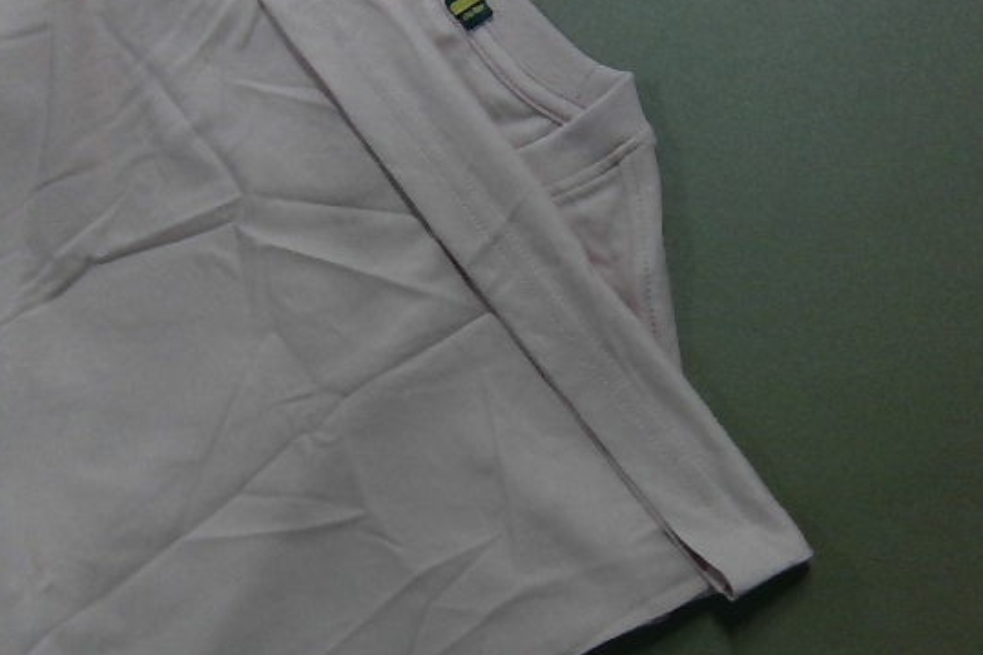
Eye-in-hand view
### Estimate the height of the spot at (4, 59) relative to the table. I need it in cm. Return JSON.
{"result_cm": 0.0}

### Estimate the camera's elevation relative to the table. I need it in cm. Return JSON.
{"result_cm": 27.0}

